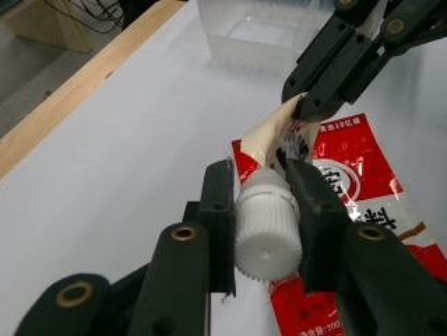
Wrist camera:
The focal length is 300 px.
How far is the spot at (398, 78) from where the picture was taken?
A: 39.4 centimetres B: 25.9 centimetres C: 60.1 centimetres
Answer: A
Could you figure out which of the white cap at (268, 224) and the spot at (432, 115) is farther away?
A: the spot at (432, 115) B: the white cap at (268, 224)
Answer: A
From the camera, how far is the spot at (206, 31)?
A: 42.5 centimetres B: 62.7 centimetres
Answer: A
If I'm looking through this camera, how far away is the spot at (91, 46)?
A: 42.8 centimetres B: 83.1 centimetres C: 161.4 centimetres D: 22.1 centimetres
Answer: C
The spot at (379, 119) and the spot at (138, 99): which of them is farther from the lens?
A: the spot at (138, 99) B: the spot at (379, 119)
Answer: A
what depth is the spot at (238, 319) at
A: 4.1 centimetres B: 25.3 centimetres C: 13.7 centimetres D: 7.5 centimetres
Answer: B
